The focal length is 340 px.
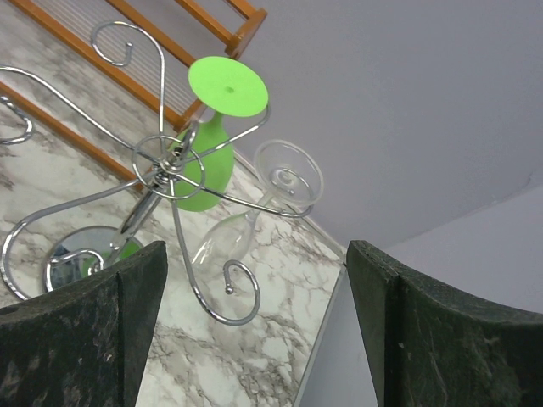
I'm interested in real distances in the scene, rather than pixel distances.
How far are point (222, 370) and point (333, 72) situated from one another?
0.52 m

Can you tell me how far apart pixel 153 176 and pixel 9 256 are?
332 millimetres

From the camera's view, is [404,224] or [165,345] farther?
[404,224]

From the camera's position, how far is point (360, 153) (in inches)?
24.98

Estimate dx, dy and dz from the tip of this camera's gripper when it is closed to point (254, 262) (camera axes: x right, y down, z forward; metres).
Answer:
(-0.030, 0.092, 0.496)

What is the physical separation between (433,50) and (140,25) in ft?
1.48

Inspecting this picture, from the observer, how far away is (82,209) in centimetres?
51.1

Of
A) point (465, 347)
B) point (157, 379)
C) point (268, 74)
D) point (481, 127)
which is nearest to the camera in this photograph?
point (465, 347)

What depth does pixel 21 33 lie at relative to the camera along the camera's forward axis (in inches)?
22.76

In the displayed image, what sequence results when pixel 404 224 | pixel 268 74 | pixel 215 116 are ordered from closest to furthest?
1. pixel 215 116
2. pixel 268 74
3. pixel 404 224

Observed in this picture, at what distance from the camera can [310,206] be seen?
0.29 m

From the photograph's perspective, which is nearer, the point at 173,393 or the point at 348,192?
the point at 173,393

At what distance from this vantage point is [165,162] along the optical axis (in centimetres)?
24.5

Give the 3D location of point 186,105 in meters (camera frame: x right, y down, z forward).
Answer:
(-0.173, -0.198, 0.662)

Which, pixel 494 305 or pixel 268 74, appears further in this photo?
pixel 268 74

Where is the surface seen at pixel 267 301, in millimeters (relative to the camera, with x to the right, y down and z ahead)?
(-10, 180, 625)

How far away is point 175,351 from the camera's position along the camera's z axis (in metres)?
0.50

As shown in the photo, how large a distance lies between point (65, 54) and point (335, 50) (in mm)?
489

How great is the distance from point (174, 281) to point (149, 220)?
113 millimetres

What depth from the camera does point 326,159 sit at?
0.68 m

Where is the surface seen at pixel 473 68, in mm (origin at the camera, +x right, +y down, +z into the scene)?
(285, -195, 471)

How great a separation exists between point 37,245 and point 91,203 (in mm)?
96

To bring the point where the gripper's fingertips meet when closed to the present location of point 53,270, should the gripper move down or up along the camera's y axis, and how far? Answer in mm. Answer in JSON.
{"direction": "down", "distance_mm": 70}

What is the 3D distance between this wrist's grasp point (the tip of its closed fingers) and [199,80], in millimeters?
200

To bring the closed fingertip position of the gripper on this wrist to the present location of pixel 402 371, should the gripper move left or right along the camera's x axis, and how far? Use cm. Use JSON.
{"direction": "right", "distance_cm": 4.2}

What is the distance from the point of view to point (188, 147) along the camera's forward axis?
0.23 m

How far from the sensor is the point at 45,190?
0.49 metres
